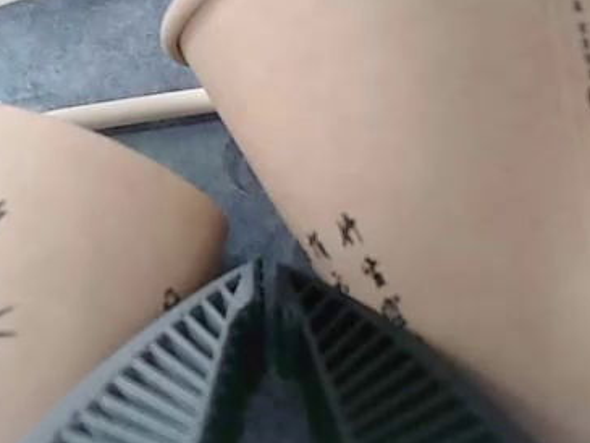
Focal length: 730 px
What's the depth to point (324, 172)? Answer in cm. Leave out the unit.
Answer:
10.6
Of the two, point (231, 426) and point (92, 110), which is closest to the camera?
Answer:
point (231, 426)
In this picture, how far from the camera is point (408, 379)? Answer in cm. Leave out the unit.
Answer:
9.5
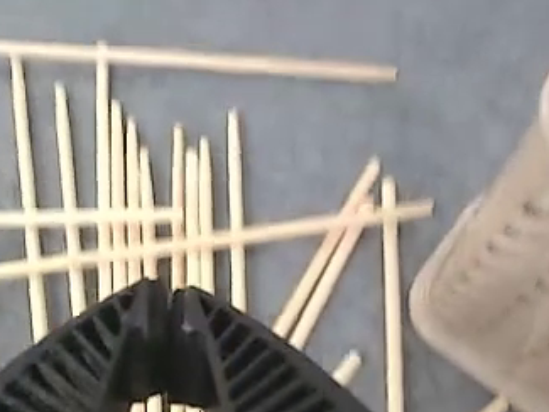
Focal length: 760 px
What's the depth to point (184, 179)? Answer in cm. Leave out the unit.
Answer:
32.7
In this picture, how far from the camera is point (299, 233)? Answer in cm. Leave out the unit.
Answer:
31.8
